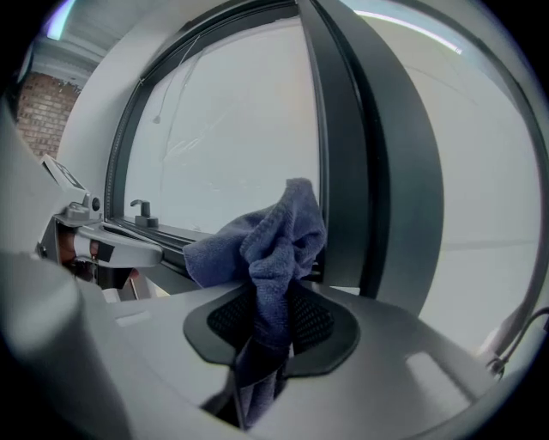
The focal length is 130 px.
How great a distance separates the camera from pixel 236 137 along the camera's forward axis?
215 mm

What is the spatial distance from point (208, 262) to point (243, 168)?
16.8cm

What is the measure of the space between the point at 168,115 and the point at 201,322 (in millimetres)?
544

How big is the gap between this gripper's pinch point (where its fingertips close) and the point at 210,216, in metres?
0.18

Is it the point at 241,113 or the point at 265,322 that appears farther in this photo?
the point at 241,113

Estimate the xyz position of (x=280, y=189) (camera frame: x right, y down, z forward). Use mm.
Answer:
(11, -43, 196)

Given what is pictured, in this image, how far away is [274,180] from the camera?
199mm

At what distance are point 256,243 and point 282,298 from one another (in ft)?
0.14

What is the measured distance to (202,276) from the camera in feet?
0.30

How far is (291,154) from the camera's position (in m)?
0.19

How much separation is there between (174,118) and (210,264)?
450 millimetres

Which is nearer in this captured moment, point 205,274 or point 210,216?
point 205,274

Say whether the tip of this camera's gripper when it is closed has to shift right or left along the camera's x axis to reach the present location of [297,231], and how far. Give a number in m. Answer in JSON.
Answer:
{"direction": "right", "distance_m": 0.025}

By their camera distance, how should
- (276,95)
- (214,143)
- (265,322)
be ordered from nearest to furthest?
1. (265,322)
2. (276,95)
3. (214,143)

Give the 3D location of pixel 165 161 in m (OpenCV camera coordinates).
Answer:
(-0.292, -0.151, 0.278)

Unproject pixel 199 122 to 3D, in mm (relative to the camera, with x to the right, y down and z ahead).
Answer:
(-175, -224, 242)

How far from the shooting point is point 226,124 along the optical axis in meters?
0.22

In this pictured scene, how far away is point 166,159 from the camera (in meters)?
0.28

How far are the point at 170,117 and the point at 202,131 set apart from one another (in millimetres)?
211

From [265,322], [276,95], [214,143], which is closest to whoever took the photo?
[265,322]

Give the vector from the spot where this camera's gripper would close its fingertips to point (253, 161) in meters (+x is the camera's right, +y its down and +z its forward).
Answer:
(-0.027, -0.148, 0.100)

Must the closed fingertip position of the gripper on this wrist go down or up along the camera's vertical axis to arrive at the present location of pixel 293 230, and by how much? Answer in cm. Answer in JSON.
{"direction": "up", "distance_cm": 4.3}

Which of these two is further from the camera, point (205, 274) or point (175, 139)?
point (175, 139)

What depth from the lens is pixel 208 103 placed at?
236mm

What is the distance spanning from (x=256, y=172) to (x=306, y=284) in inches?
7.09

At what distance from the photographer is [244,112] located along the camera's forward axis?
20.9 centimetres

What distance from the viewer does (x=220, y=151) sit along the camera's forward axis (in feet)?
0.74
